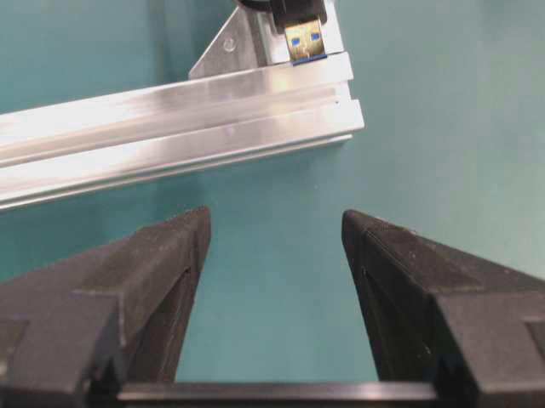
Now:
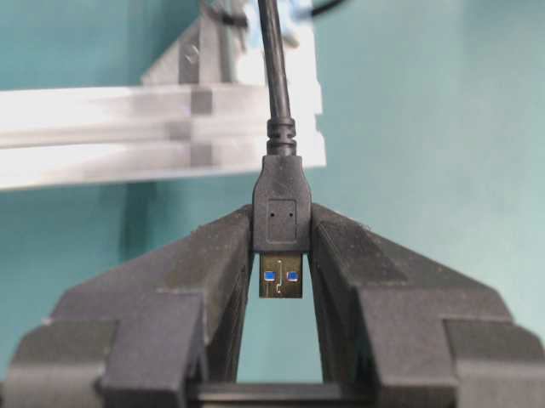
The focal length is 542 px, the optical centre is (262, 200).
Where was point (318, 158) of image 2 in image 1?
[354, 122]
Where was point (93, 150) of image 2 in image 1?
[154, 139]
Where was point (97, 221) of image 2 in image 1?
[164, 209]
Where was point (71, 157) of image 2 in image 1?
[135, 147]
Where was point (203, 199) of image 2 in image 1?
[256, 179]
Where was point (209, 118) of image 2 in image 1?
[252, 98]
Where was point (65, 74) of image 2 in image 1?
[122, 83]
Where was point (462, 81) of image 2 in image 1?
[488, 39]
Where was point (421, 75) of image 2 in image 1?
[447, 39]
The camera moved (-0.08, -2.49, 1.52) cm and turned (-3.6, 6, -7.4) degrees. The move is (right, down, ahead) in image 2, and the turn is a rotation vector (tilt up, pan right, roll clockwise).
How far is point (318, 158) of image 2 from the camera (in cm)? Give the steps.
Match in image 1: (354, 122)
Lens distortion: small
Without the rotation = (354, 122) rotated by (3.6, -6, 7.4) degrees = (309, 97)
Parallax in y = 97 - 158 = -61 px
Pixels from centre = 97 - 200 = -103 px
Depth = (focal length * move down - pixels from centre * move ahead) / parallax = (542 * (-2.49) - (-103) * 1.52) / (-61) = (-1349.58 - (-156.56)) / (-61) = -1193.02 / (-61) = 19.6 cm
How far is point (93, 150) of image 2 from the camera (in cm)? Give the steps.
Match in image 1: (154, 139)
Lens distortion: small
Without the rotation = (154, 139) rotated by (3.6, -6, 7.4) degrees = (104, 85)
Parallax in y = 85 - 150 = -65 px
Pixels from centre = 85 - 200 = -115 px
Depth = (focal length * move down - pixels from centre * move ahead) / parallax = (542 * (-2.49) - (-115) * 1.52) / (-65) = (-1349.58 - (-174.8)) / (-65) = -1174.78 / (-65) = 18.1 cm
